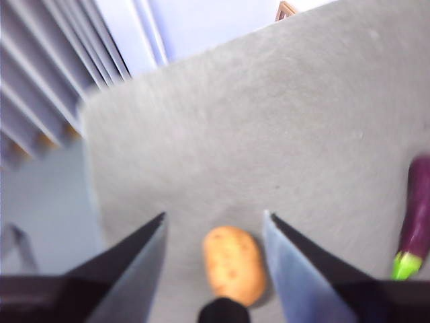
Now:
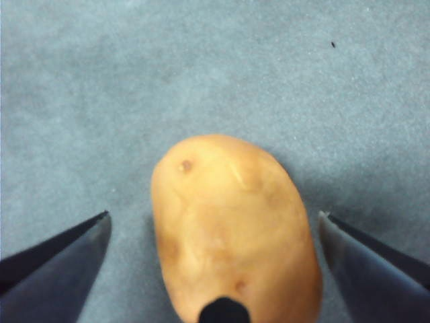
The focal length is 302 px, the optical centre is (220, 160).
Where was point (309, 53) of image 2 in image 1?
[268, 189]
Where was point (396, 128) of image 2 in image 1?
[306, 221]
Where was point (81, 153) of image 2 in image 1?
[173, 235]
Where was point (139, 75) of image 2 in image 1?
[196, 201]
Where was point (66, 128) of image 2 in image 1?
[167, 225]
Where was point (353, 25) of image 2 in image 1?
[287, 176]
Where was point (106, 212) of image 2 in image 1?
on the gripper
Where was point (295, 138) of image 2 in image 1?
[262, 226]
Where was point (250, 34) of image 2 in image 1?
[243, 182]
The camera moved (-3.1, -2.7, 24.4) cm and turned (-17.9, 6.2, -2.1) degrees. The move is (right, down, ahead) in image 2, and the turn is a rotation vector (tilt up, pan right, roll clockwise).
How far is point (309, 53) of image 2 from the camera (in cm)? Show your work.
In image 1: (268, 189)
Lens distortion: small
With the camera's turn undone = (268, 189) rotated by (17.9, -6.2, 2.1) degrees = (236, 95)
Shift in x = 236 - 309 = -73 px
Pixels from centre = 236 - 220 = 16 px
Depth = (focal length * move right - pixels from centre * move ahead) / shift = (302 * (-3.1) - 16 * 24.4) / (-73) = (-936.2 - 390.4) / (-73) = -1326.6 / (-73) = 18.2 cm
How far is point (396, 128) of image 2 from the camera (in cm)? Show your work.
In image 1: (306, 221)
Lens distortion: small
With the camera's turn undone = (306, 221) rotated by (17.9, -6.2, 2.1) degrees = (270, 128)
Shift in x = 270 - 396 = -126 px
Pixels from centre = 270 - 220 = 50 px
Depth = (focal length * move right - pixels from centre * move ahead) / shift = (302 * (-3.1) - 50 * 24.4) / (-126) = (-936.2 - 1220) / (-126) = -2156.2 / (-126) = 17.1 cm
